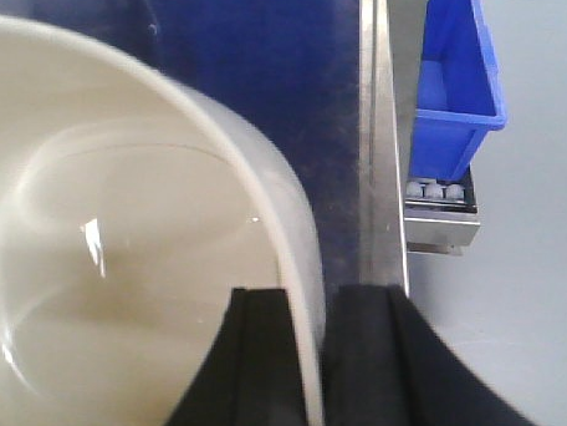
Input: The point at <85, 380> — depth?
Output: 187 millimetres.
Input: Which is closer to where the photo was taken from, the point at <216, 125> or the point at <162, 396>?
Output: The point at <216, 125>.
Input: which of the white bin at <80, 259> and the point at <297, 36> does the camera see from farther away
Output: The point at <297, 36>.
